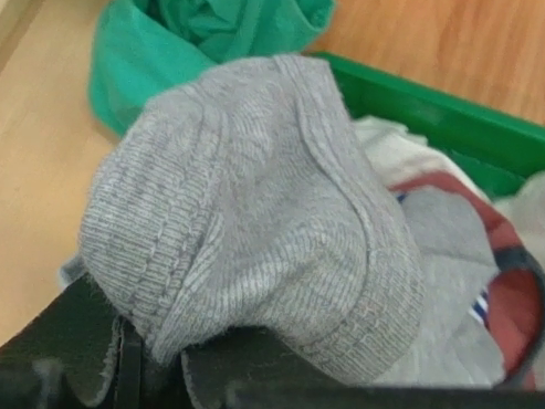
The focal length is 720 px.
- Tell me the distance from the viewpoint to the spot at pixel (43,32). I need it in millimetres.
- About 663 millimetres.
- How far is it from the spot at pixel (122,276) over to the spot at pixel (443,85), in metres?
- I get 0.543 metres.
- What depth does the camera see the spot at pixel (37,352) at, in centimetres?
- It's 7.7 centimetres away.
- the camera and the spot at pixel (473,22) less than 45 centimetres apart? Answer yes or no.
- No.
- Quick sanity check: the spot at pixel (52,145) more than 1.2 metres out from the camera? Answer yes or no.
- No.
